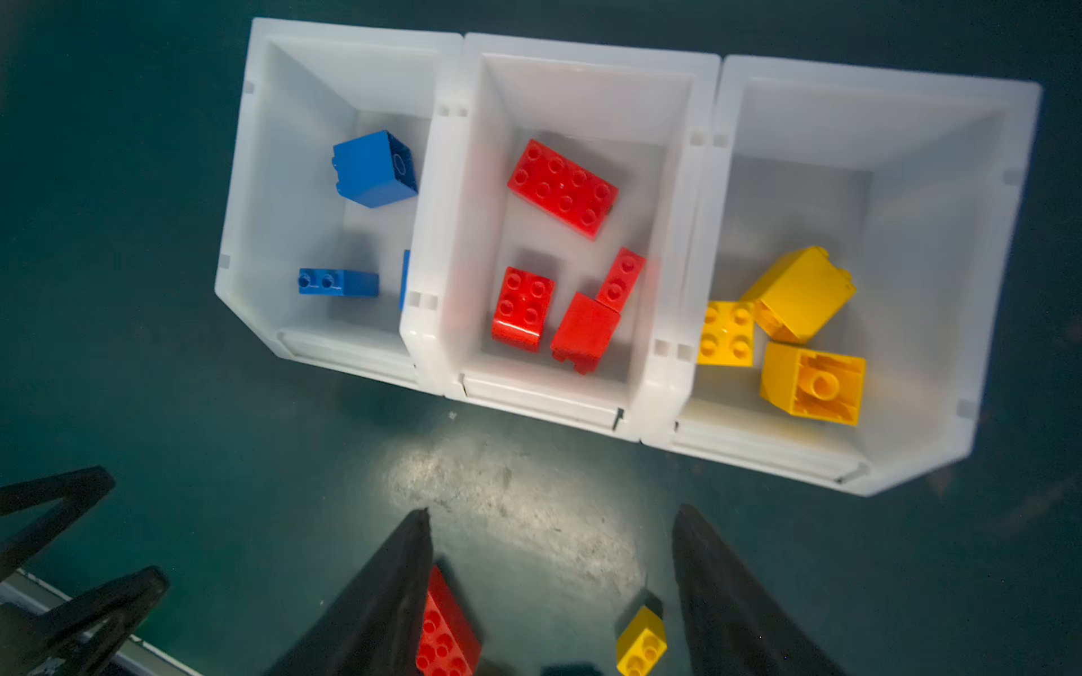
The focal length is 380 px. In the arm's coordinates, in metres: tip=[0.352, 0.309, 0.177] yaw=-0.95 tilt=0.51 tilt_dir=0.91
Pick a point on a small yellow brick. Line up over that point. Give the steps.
Small yellow brick: at (727, 343)
Where the gripper would land: (573, 416)
Error right in the image: about 0.082 m
Error up in the image: about 0.039 m
Image right, in the arm's axes = (cos(yaw), sin(yaw)) = (cos(-0.95), sin(-0.95)) = (0.582, -0.813)
Image up, in the arm's axes = (-sin(yaw), cos(yaw)) = (0.813, 0.582)
Move = error right * image right + error up * image up = 0.082 * (0.582, -0.813) + 0.039 * (0.813, 0.582) = (0.079, -0.044) m
New position = tip + move = (0.352, 0.309) + (0.079, -0.044) = (0.431, 0.265) m
Distance to move = sqrt(0.079^2 + (-0.044)^2) = 0.090 m
Lined up already (within 0.02 m)? 0.090 >= 0.02, so no
